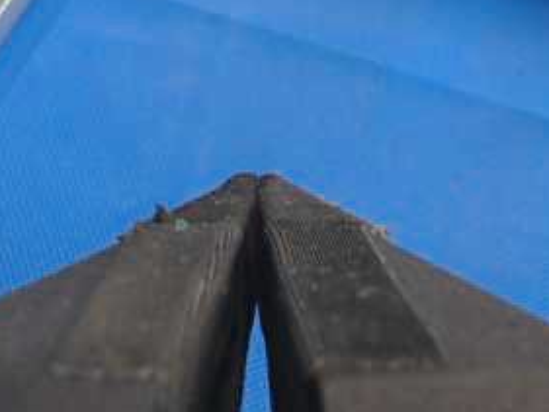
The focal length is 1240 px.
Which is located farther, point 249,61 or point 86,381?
point 249,61

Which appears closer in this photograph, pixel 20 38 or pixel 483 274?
pixel 483 274

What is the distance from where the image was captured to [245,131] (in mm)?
285

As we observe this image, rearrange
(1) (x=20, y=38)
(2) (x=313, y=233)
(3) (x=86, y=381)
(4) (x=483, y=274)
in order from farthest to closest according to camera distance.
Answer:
(1) (x=20, y=38) → (4) (x=483, y=274) → (2) (x=313, y=233) → (3) (x=86, y=381)

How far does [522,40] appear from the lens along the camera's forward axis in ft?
1.011

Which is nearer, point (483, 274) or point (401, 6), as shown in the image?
point (483, 274)

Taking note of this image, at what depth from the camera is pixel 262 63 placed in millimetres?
298

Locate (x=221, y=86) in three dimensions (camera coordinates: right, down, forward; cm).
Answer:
(-1.2, -2.8, 29.3)

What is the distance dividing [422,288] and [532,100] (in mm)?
205

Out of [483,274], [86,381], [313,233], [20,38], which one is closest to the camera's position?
[86,381]

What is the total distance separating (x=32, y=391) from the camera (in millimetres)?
74

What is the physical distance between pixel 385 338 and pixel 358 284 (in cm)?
1.5

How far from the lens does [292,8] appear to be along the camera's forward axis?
0.309 meters

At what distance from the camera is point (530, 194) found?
0.280 m

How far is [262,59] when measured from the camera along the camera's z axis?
298 mm

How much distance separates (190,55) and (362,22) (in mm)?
44

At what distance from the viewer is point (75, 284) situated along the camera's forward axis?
0.101 metres

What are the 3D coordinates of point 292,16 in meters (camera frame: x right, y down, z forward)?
(0.004, -0.047, 0.308)

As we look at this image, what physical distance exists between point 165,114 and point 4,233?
48 mm

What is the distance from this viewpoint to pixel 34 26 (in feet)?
0.984

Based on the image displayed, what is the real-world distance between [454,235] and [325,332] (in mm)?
187

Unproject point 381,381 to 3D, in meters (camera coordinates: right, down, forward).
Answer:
(0.007, 0.011, 0.076)
